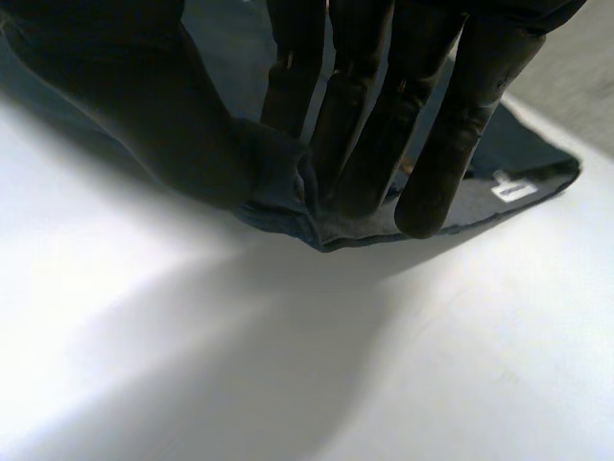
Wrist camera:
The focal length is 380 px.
the spot at column 613, row 157 distance from viewpoint (cm): 55.0
measured depth of the spot at column 574, row 118 (cm): 57.3
spatial distance the spot at column 597, row 109 to the spot at column 564, row 73 (cm): 7.1
the spot at column 555, row 91 distance from viewpoint (cm): 57.9
range to the spot at column 597, row 109 (cm): 55.2
the spot at column 589, row 81 depth (cm): 54.8
the spot at column 564, row 73 distance from viewpoint (cm): 56.5
